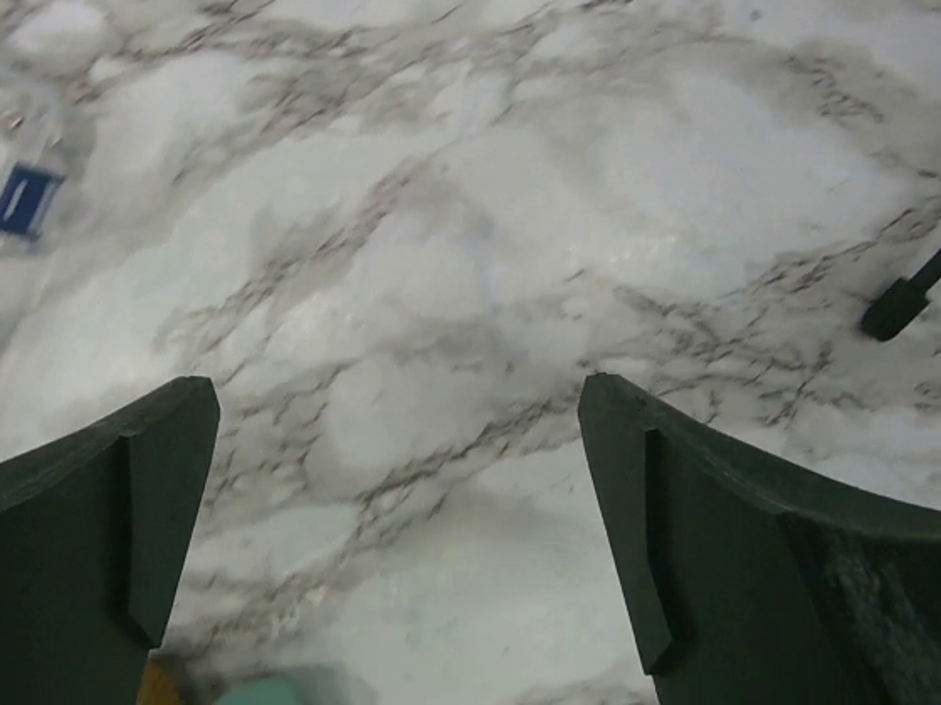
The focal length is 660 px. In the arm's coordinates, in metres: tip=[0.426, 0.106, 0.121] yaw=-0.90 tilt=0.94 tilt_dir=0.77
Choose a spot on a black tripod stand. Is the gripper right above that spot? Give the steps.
Black tripod stand: pixel (903, 301)
Spot straight below the gripper: (446, 372)
Offset right in the image: about 0.157 m
Offset up in the image: about 0.024 m
Image right, in the arm's axes = (cos(yaw), sin(yaw)) = (cos(-0.90), sin(-0.90)) = (0.622, -0.783)
Image up, in the arm's axes = (-sin(yaw), cos(yaw)) = (0.783, 0.622)
Move = offset right * image right + offset up * image up = 0.157 * (0.622, -0.783) + 0.024 * (0.783, 0.622) = (0.116, -0.108) m
Target = tip + move = (0.426, 0.106) + (0.116, -0.108) = (0.542, -0.002) m
Distance to move = sqrt(0.116^2 + (-0.108)^2) = 0.158 m
Lined up (within 0.02 m)? 0.158 >= 0.02, so no
